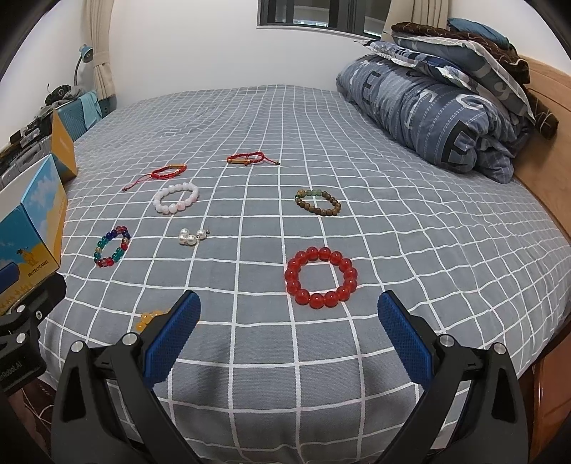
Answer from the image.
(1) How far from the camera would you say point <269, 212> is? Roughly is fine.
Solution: Maybe 287 millimeters.
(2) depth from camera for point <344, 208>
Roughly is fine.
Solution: About 305 millimeters from the camera.
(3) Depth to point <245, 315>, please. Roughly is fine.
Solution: It's roughly 177 millimeters from the lens.
